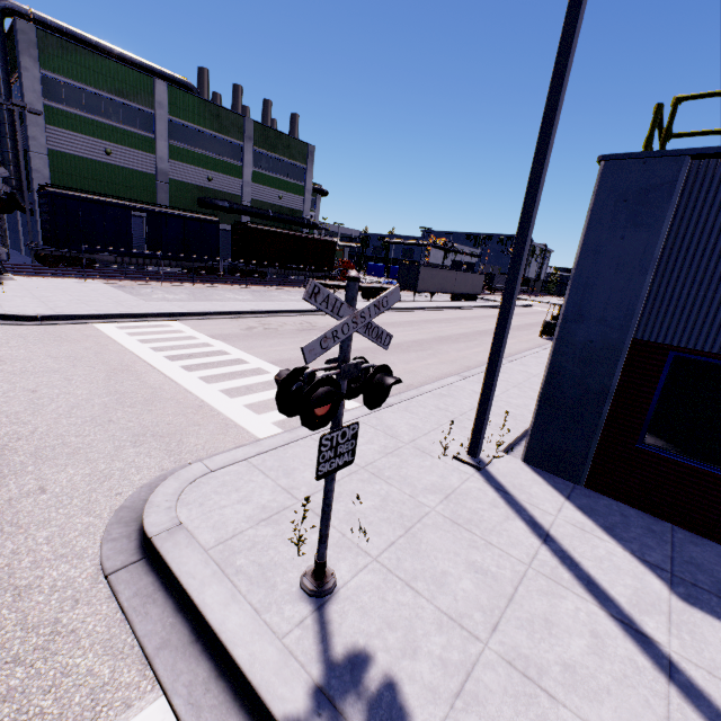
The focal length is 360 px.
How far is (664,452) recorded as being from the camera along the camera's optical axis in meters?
5.32

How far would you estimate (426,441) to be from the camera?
22.1 feet

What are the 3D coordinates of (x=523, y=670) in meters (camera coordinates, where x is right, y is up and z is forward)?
(1.34, -2.56, 2.97)

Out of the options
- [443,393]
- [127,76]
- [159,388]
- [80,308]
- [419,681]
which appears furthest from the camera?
[127,76]

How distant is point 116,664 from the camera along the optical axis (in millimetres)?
2895

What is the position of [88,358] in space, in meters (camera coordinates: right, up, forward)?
(-7.16, 0.04, 9.49)

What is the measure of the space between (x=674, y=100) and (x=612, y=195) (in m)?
1.70

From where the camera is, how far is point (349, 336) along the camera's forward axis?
111 inches

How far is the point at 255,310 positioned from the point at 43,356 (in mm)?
9846

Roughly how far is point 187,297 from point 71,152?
1541 centimetres

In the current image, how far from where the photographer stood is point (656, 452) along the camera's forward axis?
17.6 feet

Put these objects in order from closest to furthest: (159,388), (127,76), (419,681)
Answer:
(419,681) < (159,388) < (127,76)

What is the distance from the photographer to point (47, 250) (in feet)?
74.8

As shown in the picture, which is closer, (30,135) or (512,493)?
(512,493)

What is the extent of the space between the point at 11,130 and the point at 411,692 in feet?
120

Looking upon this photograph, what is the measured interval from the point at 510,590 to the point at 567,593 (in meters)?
0.62

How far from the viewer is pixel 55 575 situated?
3562mm

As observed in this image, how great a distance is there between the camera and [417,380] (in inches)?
443

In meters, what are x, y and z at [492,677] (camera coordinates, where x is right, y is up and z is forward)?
(1.06, -2.55, 2.89)

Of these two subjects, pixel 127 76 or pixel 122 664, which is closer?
pixel 122 664

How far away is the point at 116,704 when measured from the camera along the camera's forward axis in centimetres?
265

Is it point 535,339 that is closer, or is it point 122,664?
point 122,664

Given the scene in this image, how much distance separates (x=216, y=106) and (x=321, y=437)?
131 ft
